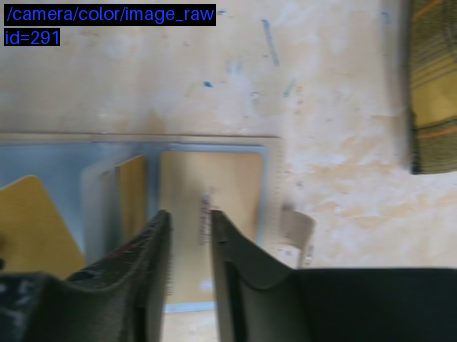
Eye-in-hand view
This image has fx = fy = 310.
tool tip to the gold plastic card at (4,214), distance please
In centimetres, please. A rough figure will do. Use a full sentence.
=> The gold plastic card at (4,214) is located 8 cm from the end effector's fingertips.
